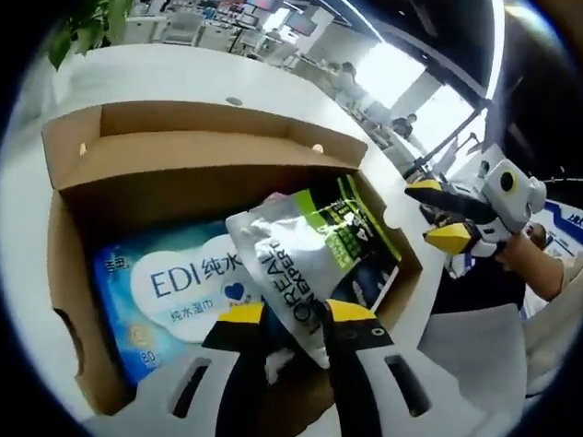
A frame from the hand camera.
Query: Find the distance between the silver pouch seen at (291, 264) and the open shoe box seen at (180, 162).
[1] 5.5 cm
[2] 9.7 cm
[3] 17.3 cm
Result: 2
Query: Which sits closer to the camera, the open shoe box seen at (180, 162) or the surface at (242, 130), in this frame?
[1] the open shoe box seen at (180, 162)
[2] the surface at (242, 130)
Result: 1
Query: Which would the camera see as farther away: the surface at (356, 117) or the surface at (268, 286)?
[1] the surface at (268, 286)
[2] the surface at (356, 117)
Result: 2
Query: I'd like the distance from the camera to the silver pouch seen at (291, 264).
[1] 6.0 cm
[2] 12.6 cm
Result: 2
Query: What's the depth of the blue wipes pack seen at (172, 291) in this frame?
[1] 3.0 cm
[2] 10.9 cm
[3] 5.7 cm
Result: 2
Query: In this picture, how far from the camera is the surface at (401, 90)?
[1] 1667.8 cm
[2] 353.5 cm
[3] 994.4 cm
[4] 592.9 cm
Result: 2
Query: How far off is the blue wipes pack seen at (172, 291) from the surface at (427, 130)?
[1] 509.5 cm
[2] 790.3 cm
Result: 1
